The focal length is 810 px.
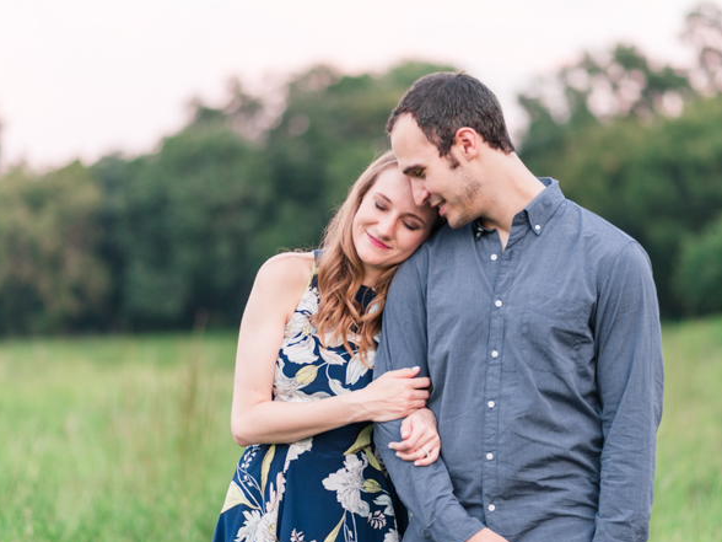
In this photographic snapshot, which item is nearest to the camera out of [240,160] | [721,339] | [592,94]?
[721,339]

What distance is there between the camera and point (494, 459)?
2048 millimetres

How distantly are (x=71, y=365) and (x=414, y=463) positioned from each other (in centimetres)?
962

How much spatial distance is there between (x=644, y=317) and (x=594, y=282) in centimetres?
15

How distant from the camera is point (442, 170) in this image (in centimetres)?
215

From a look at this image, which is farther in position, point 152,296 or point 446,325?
point 152,296

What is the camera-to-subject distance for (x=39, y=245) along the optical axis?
11216 millimetres

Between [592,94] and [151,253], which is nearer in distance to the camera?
[151,253]

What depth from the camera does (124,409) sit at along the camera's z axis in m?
6.56

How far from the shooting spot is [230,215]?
31231 millimetres

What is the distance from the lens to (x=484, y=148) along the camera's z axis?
215 centimetres

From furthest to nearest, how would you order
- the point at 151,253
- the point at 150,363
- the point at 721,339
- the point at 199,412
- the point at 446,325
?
the point at 151,253
the point at 721,339
the point at 150,363
the point at 199,412
the point at 446,325

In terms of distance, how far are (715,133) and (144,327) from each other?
2593cm

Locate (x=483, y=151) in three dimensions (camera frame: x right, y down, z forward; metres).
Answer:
(0.33, -0.32, 2.16)

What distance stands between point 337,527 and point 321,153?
32824 mm

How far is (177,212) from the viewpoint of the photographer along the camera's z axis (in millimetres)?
28113

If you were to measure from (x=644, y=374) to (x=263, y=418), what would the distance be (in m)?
1.08

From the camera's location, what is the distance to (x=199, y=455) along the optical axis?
5180 millimetres

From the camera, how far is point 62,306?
11306 mm

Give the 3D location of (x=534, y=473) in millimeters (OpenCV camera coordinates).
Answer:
(442, 515, 2029)

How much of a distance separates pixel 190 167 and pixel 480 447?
29808 millimetres

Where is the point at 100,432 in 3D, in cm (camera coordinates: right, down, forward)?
(-238, 147, 752)

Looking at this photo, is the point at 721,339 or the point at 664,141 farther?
the point at 664,141
